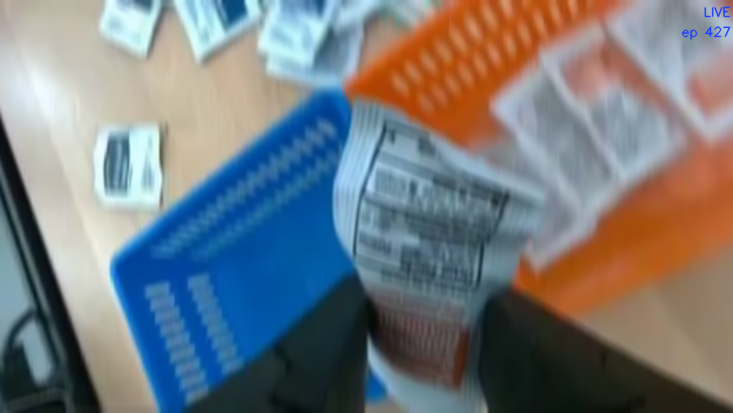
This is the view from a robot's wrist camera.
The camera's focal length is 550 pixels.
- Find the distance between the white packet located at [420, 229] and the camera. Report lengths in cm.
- 9 cm
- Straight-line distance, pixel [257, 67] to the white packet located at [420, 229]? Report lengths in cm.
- 23 cm
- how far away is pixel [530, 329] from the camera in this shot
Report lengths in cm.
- 8 cm
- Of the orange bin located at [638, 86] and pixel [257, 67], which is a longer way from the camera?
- pixel [257, 67]
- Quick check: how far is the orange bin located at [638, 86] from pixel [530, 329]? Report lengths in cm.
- 16 cm
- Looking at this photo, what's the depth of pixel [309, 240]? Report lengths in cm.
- 28 cm
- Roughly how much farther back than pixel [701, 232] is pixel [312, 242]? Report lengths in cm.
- 8 cm
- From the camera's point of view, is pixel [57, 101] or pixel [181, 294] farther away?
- pixel [57, 101]
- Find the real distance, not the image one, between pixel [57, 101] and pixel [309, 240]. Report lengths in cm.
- 23 cm
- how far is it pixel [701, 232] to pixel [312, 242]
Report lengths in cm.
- 17 cm
